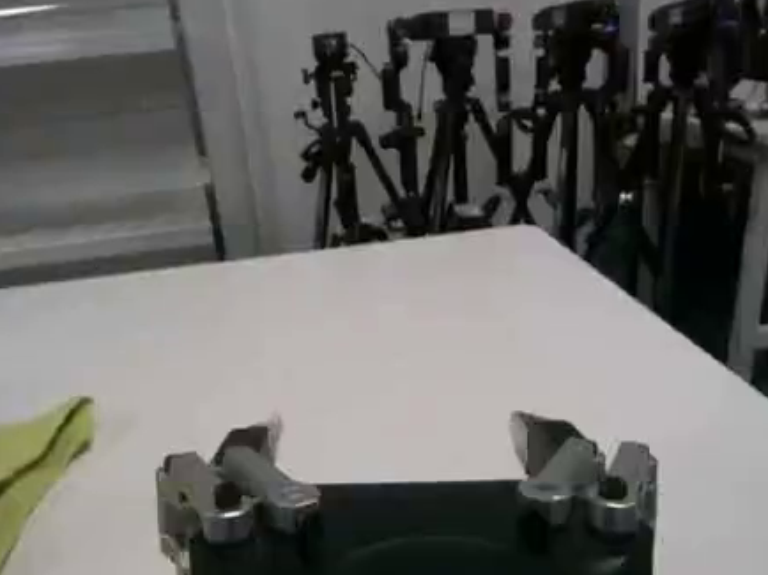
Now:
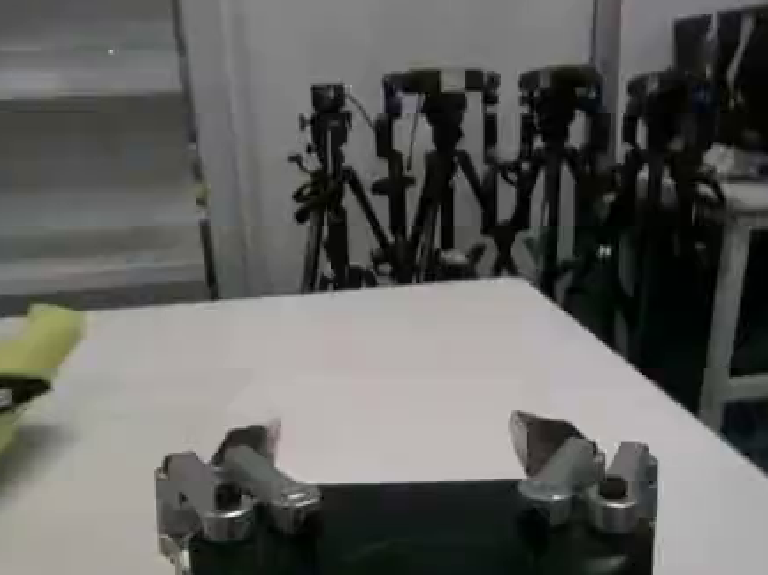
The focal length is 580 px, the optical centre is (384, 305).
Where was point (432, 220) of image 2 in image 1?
[445, 172]
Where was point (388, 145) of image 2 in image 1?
[395, 96]
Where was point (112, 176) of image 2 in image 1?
[117, 142]
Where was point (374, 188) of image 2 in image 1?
[382, 141]
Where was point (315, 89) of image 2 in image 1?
[317, 39]
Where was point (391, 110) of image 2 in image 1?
[398, 58]
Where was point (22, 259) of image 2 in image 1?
[32, 231]
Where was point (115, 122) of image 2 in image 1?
[116, 87]
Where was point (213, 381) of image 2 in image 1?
[216, 347]
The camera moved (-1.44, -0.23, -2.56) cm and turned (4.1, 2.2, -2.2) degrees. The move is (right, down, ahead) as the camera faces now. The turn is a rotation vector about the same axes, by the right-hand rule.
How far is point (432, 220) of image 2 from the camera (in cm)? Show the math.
Match in image 1: (445, 172)
Lens distortion: small
With the camera's turn undone = (445, 172) rotated by (-4.1, -2.2, 2.2) degrees = (426, 217)
Shift in x = 426 - 432 = -6 px, too small to triangulate
Depth by eye: about 137.8 cm
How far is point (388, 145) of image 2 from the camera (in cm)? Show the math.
Match in image 1: (395, 96)
Lens distortion: small
With the camera's turn undone = (395, 96) rotated by (-4.1, -2.2, 2.2) degrees = (380, 142)
Shift in x = 380 - 388 = -8 px, too small to triangulate
Depth by eye: about 125.7 cm
